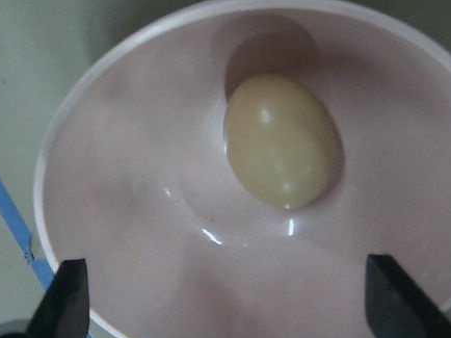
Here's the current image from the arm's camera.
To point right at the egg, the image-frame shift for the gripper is up.
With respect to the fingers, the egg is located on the right.
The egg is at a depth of 18.2 centimetres.
